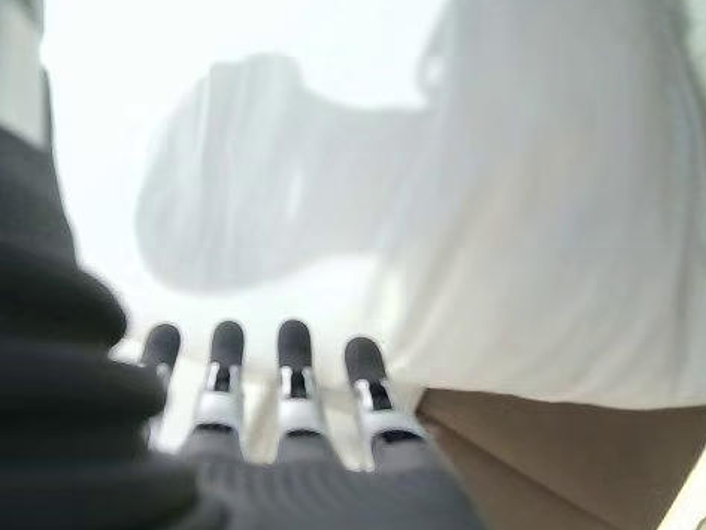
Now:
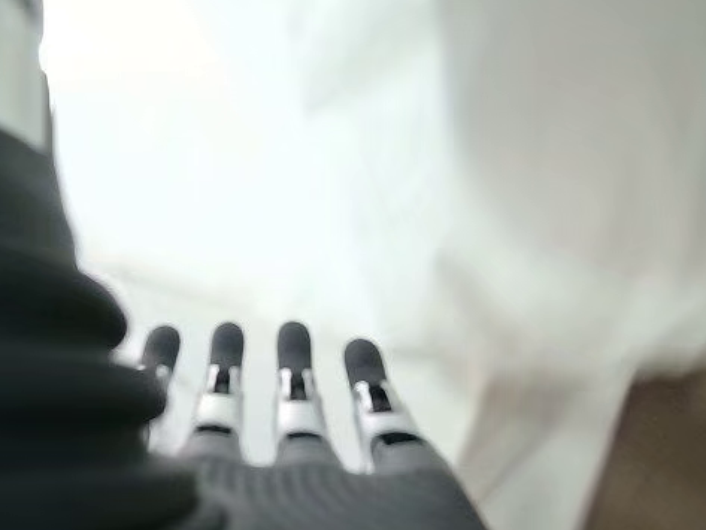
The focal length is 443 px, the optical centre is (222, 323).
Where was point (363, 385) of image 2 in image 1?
on the gripper
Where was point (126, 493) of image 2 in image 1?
on the gripper
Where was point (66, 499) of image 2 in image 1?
on the gripper
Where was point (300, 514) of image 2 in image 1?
on the gripper
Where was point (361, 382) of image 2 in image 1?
on the gripper
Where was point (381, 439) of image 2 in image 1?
on the gripper
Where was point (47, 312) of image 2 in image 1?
on the gripper
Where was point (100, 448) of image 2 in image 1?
on the gripper
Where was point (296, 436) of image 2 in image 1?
on the gripper
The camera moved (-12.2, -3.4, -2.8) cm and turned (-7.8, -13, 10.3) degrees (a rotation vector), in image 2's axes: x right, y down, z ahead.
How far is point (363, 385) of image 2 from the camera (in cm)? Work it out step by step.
In image 1: it moves with the camera, so can't triangulate
Depth ≈ 13.3 cm
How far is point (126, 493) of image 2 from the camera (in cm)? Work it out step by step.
In image 1: it moves with the camera, so can't triangulate
Depth ≈ 5.8 cm
